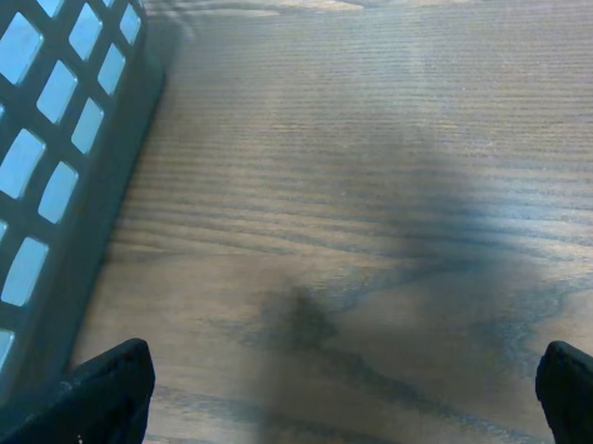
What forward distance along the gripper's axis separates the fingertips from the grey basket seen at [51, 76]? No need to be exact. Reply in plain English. Roughly 4 inches ahead of the tips.
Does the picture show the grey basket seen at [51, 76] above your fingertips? Yes.
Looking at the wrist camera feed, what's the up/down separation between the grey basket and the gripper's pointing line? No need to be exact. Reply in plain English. The grey basket is 2 inches up.
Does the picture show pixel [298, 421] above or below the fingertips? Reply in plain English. Pixel [298, 421] appears below the fingertips in the picture.
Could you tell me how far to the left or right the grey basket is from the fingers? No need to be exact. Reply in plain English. It comes to 5 inches to the left.
